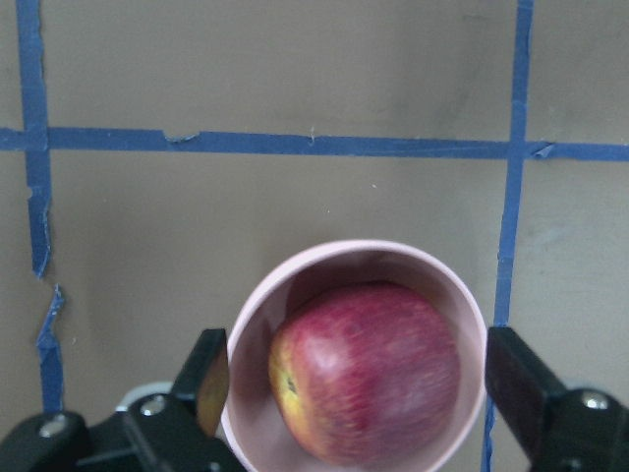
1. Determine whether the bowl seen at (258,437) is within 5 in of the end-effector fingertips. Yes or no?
yes
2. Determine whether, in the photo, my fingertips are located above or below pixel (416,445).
above
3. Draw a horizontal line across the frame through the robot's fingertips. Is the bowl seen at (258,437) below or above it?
below
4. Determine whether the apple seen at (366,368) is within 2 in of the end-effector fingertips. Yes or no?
yes
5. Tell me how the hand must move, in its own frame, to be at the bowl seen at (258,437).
left 1.6 in, down 2.2 in, forward 1.1 in
